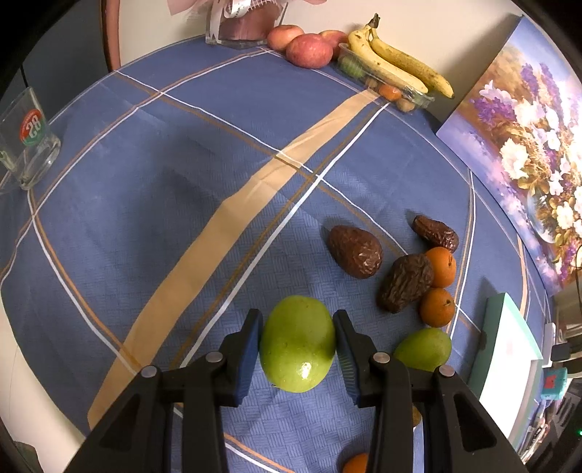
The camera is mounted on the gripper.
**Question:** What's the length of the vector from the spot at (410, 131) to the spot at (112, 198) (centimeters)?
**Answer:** approx 39.3 cm

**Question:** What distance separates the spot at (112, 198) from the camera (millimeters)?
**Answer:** Somewhere near 141 mm.

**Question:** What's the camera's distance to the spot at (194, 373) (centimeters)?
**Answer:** Maybe 6.3 cm.

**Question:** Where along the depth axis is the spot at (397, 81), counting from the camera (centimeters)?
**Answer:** The depth is 25.5 cm.

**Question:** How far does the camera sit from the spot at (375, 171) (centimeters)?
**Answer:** About 21.8 cm from the camera.

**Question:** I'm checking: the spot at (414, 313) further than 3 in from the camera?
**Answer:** Yes.

